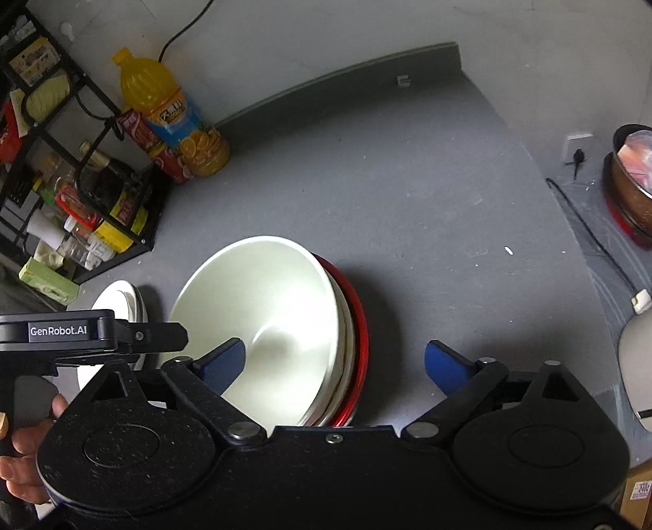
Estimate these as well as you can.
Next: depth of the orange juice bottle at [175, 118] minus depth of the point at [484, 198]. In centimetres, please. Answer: 9.7 cm.
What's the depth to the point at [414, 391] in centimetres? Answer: 22.3 cm.
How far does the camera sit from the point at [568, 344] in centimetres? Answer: 18.8 cm.
